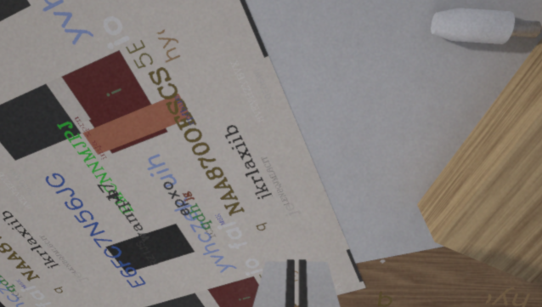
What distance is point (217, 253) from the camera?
0.183 metres

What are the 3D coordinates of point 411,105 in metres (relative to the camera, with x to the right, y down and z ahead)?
(0.055, -0.019, 0.143)

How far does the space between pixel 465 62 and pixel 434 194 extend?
0.054m

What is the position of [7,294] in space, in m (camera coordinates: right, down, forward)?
(-0.143, 0.077, 0.208)

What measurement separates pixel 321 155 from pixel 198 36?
66mm

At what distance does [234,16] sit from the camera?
0.444 ft

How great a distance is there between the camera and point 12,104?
0.158 m

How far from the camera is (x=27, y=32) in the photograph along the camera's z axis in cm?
14.5

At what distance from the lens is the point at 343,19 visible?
13.2 centimetres

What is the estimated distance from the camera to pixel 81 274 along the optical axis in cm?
19.7

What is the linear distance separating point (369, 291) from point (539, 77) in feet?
0.405

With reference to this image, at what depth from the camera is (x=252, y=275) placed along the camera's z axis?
0.187 metres

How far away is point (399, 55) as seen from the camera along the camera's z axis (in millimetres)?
135
